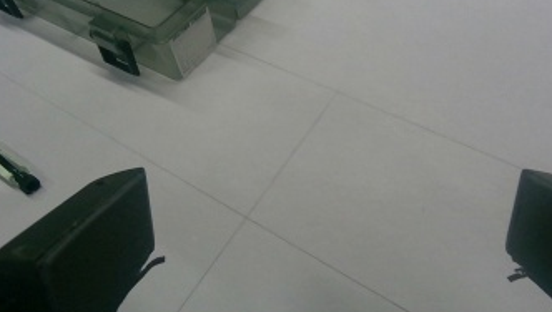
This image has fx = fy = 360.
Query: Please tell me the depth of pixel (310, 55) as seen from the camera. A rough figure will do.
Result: about 23 cm
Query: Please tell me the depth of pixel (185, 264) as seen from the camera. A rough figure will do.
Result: about 17 cm
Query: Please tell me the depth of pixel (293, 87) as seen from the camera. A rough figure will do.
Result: about 22 cm
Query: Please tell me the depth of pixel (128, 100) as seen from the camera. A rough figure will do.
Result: about 22 cm
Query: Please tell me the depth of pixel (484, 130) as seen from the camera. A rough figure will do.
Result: about 19 cm
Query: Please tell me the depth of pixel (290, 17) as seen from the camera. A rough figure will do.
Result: about 25 cm
